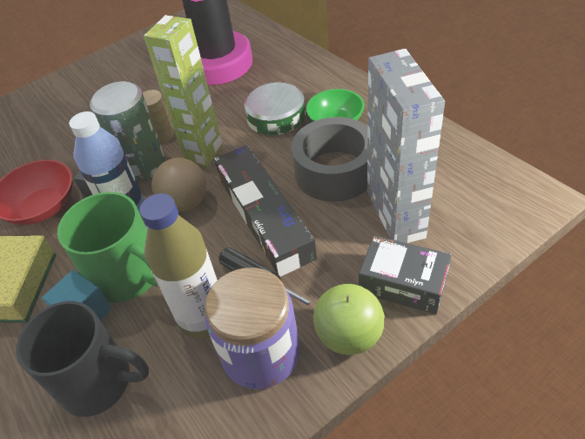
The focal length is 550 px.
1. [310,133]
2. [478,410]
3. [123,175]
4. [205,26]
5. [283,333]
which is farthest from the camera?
[478,410]

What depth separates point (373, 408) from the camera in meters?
1.41

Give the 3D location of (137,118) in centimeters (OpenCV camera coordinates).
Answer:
(-19.1, -12.4, 67.3)

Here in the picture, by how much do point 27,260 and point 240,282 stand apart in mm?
285

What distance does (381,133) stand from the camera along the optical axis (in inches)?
22.32

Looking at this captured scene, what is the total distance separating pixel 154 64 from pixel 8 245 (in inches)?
10.83

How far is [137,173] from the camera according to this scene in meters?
0.73

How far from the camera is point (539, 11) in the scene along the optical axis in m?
2.50

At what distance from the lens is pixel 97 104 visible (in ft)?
2.17

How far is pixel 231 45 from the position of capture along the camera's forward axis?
2.836 ft

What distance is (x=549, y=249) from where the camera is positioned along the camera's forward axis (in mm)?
1674

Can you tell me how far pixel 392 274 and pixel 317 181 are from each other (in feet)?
0.53

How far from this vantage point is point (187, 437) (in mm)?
509

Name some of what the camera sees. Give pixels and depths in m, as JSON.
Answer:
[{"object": "box", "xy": [184, 88], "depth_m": 0.652}, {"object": "can", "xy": [275, 109], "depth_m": 0.760}, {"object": "mug", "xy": [63, 346], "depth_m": 0.549}]

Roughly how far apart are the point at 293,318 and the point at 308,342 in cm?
7.3

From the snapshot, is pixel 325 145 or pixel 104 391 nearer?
pixel 104 391

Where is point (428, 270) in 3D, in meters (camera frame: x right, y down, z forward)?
(0.136, 0.051, 0.562)

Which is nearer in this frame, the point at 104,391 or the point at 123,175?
the point at 104,391
